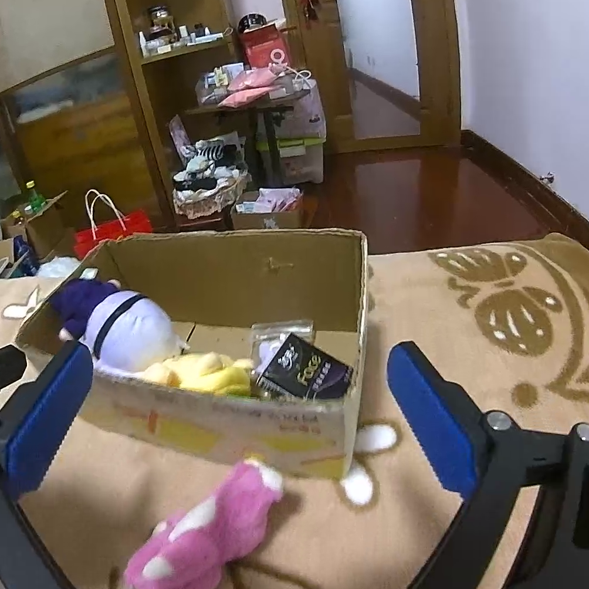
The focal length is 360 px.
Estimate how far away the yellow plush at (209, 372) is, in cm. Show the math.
True span ≈ 6.6 cm
Opposite edges: (154, 363), (250, 379)
Span in the image = √((250 - 154)² + (379 - 363)²) = 97 px
Distance from the camera = focal length × true span / span in the image = 360 × 6.6 / 97 = 24.5 cm
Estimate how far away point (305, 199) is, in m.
1.352
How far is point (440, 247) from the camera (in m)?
1.120
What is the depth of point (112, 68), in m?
1.242
